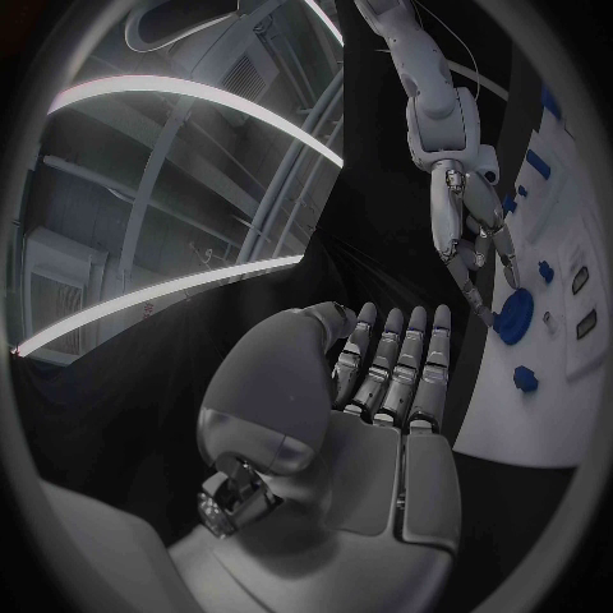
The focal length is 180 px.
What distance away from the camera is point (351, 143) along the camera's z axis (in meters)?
1.229

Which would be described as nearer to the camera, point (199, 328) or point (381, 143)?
point (199, 328)

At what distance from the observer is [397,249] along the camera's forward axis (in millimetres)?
1126

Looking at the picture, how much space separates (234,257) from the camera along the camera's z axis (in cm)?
257.2

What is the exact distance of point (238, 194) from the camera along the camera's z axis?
2050 millimetres

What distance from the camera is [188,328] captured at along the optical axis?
0.674 metres

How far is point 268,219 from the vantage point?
246.9 cm

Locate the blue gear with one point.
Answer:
[515,316]

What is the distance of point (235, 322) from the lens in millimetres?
817

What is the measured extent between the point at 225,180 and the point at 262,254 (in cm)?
103.9

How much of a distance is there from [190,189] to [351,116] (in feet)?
6.044

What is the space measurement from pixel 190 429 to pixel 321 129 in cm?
341.3

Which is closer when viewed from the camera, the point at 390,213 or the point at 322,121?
the point at 390,213

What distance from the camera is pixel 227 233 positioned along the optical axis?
91.46 inches

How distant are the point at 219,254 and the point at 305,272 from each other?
1.714 m

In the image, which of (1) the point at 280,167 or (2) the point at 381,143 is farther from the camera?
(1) the point at 280,167

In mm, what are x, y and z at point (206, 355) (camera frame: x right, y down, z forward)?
(-418, 153, 634)

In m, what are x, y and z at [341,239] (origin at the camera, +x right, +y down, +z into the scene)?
(0.288, -0.487, 1.468)
